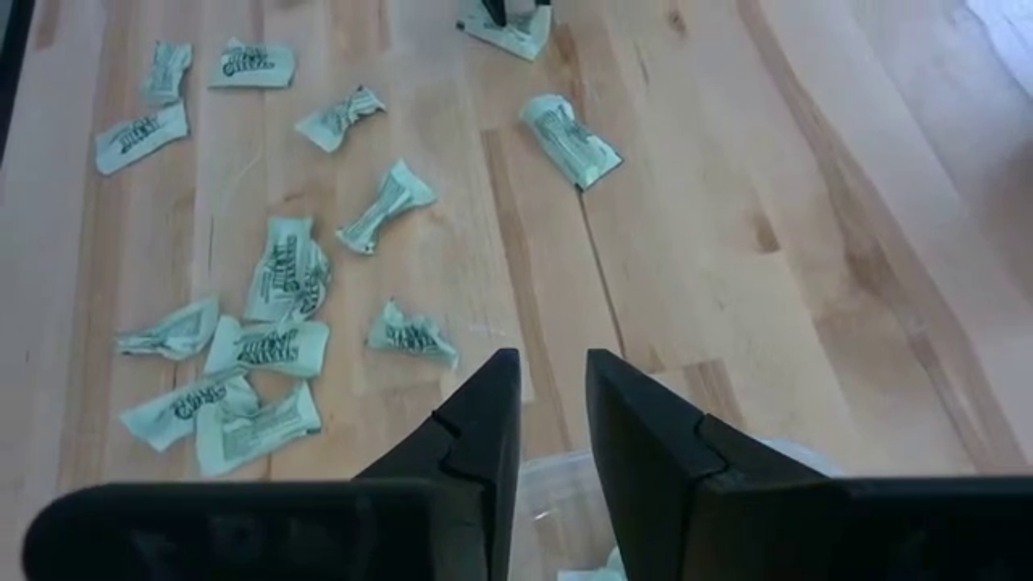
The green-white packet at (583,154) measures 2.4 cm across.
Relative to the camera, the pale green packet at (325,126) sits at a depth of 30.4 cm.
